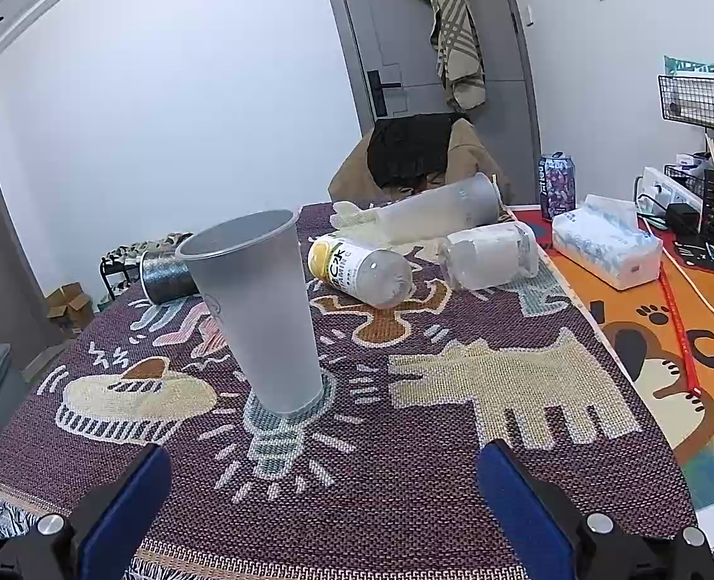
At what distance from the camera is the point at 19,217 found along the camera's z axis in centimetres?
197.9

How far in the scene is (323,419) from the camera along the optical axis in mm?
289

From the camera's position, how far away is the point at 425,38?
156.2cm

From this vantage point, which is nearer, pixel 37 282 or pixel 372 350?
pixel 372 350

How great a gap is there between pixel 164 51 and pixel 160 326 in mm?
1906

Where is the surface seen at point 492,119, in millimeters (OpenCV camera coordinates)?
(683, -854, 1720)

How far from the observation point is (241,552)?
189 millimetres

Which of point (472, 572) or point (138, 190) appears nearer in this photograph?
point (472, 572)

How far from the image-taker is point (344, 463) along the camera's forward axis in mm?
245

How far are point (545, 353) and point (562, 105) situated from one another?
152.7cm

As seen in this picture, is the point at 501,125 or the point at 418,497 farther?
the point at 501,125

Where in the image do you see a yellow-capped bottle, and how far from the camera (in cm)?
[362,272], 40.4 cm

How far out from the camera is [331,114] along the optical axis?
1.775m

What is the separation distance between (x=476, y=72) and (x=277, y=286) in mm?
1692

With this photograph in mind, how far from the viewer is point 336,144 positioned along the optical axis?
6.057 ft

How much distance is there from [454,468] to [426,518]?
0.040m

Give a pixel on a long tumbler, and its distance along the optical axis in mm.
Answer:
(444, 209), 582 mm

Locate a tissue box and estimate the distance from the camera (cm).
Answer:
(608,246), 38.0 cm

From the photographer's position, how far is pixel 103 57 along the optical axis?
1594 millimetres

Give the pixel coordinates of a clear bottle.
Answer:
(491,256)

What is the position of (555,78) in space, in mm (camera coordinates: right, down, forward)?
(864, -925, 1334)
